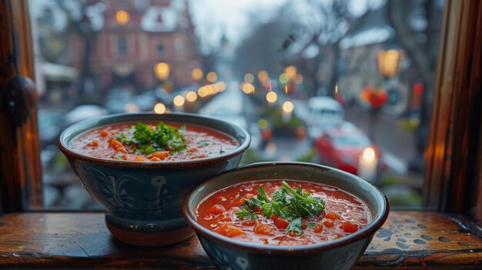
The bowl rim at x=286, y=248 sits 0.332 meters from the camera.
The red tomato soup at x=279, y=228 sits 0.381 meters from the camera.
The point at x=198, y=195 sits 0.410 meters from the camera.
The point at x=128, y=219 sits 0.467 meters from the camera.
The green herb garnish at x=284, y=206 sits 0.403 meters from the camera.
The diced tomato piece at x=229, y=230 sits 0.374 meters from the camera.
